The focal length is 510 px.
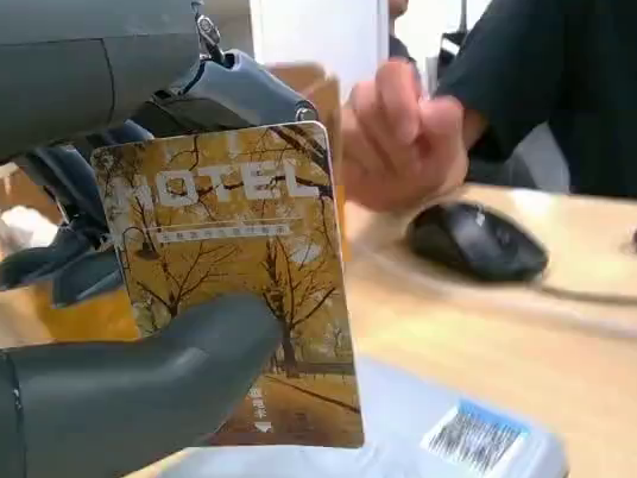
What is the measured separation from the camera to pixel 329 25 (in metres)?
0.607

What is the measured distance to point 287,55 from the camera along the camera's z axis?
1.861 ft

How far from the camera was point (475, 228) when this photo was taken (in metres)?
0.388

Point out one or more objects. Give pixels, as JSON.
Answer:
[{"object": "yellow hotel card", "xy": [232, 277]}]

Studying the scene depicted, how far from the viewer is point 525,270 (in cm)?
37.7

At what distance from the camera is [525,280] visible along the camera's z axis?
1.249ft
